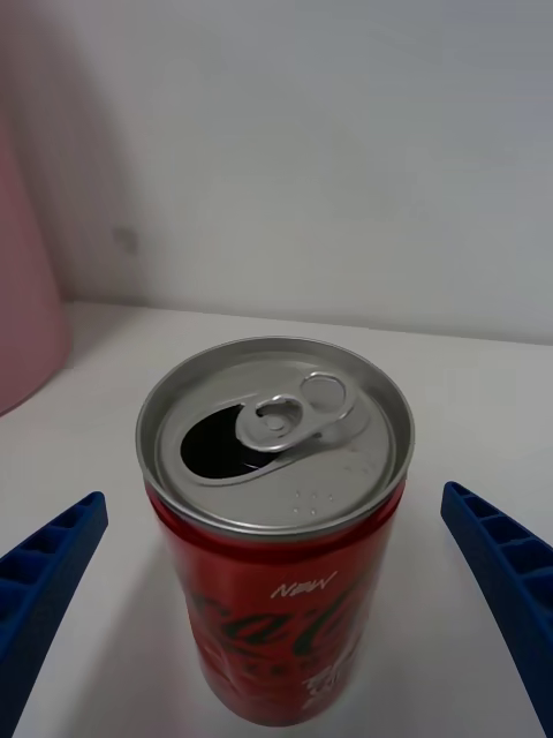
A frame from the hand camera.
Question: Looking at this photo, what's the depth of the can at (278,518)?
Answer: Approximately 7.2 centimetres

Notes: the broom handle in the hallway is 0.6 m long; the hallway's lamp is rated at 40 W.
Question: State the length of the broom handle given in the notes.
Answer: The broom handle is 0.6 m long.

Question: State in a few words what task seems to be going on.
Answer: Reaching to grasp a drink can

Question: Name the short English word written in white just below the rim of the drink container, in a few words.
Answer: The word "NEW"

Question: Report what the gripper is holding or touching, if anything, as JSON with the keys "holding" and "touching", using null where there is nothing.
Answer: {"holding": null, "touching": null}

